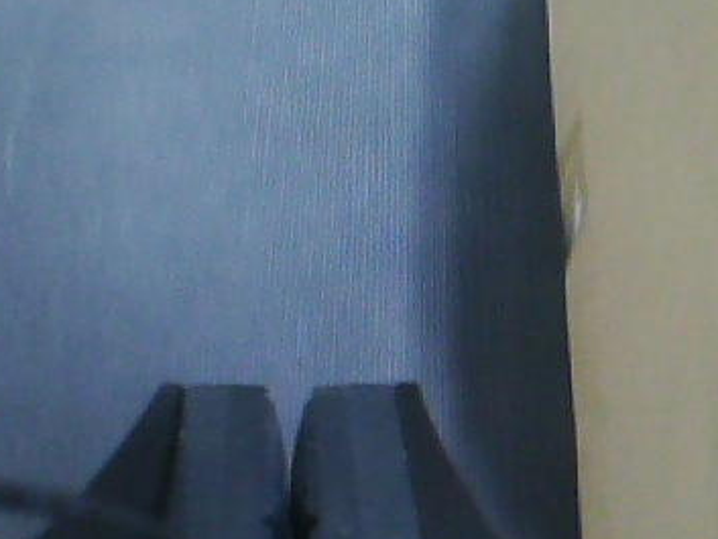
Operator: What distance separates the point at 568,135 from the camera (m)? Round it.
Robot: 0.40 meters.
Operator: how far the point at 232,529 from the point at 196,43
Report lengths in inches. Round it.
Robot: 15 inches.
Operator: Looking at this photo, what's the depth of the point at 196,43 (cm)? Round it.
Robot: 44 centimeters.
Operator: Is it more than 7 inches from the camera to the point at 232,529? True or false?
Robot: False.
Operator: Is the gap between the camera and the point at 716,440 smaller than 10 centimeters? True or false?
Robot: False.
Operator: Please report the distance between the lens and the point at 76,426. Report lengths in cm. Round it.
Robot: 35 centimeters.
